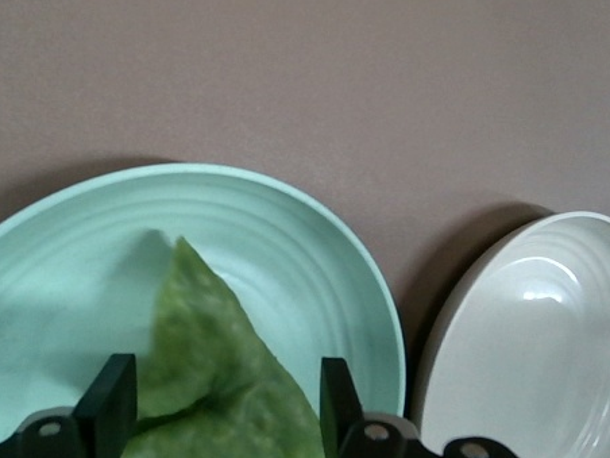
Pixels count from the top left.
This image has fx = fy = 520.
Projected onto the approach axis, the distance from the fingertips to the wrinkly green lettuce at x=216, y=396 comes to 9 mm.
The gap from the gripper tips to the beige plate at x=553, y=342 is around 207 mm.
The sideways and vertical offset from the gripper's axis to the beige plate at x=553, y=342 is 170 mm to the right and 26 mm down.
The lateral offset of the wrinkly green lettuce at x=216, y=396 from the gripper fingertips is 4 mm to the left.
